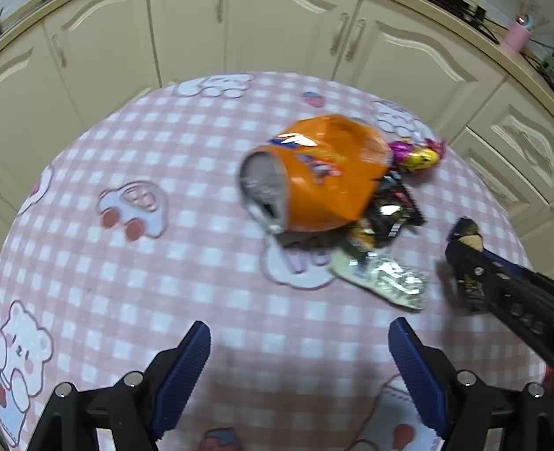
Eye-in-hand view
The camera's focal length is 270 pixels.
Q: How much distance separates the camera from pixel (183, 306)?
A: The depth is 15.7 centimeters.
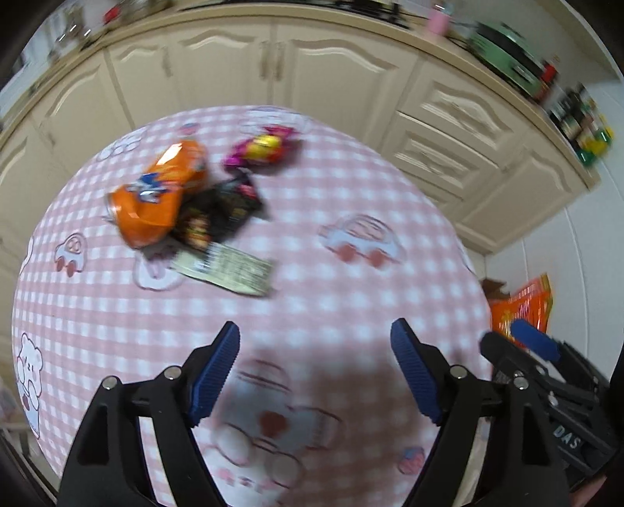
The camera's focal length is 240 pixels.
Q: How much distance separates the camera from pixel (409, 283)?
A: The depth is 18.7 centimeters.
